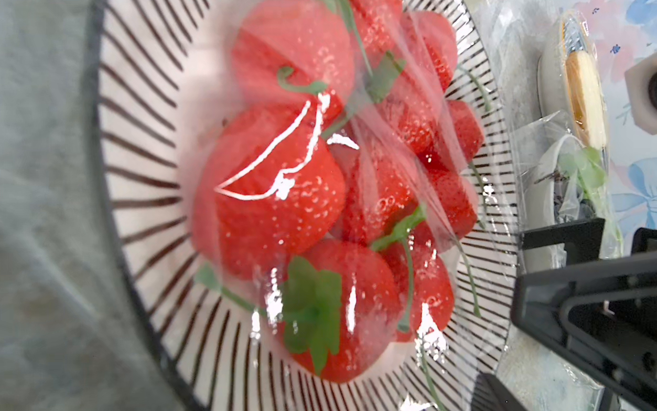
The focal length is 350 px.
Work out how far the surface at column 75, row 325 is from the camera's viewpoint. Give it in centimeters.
9.2cm.
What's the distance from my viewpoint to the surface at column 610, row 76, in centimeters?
53.0cm.
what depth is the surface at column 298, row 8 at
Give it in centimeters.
10.5cm.
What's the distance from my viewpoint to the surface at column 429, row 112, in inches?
5.4in.
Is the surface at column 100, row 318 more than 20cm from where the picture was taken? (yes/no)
No.
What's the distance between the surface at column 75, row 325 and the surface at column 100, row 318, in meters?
0.005m.
